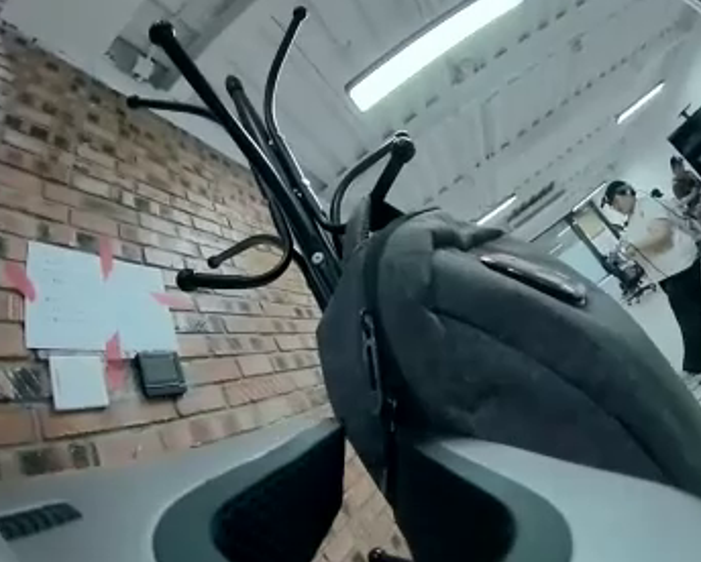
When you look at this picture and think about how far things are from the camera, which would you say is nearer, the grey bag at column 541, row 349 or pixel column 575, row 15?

grey bag at column 541, row 349

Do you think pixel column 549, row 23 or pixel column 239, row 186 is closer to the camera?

pixel column 239, row 186

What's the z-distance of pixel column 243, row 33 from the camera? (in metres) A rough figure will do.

1.3

